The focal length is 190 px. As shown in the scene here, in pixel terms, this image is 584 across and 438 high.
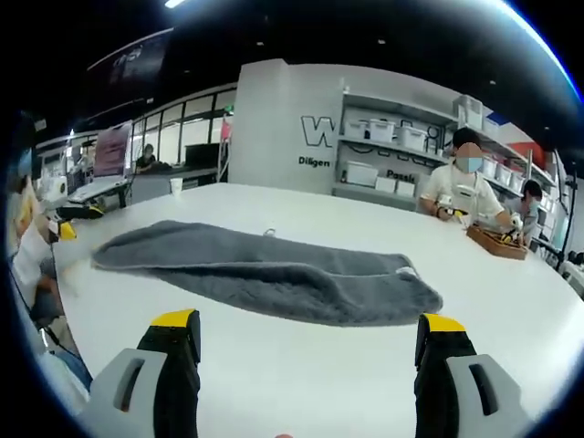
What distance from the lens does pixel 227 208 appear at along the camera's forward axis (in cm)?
70.9

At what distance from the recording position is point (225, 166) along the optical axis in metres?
2.783

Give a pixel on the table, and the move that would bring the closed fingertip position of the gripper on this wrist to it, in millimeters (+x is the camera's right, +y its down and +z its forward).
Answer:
[310, 392], offset (-2, 112, 14)

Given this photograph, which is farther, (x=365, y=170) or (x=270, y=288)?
(x=365, y=170)

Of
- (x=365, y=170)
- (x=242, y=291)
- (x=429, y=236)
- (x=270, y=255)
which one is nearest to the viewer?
(x=242, y=291)

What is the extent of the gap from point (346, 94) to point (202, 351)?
2400 millimetres

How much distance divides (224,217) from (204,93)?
13.942ft

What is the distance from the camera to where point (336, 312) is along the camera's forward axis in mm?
252

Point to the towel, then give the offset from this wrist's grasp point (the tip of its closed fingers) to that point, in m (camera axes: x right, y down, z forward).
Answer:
(275, 268), offset (-0.054, 0.011, 0.174)

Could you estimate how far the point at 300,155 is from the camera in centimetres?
272.1

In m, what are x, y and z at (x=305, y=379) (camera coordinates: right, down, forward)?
(0.003, 0.161, 0.158)

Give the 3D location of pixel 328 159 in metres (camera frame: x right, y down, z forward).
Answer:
(0.388, -0.977, 2.638)

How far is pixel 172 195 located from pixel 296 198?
2.187 ft

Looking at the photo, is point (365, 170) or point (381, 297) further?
point (365, 170)

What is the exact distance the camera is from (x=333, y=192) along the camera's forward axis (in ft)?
8.831

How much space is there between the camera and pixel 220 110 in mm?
3262

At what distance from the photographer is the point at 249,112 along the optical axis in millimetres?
2554

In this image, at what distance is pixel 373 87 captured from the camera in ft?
6.965

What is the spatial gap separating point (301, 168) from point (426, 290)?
106.23 inches
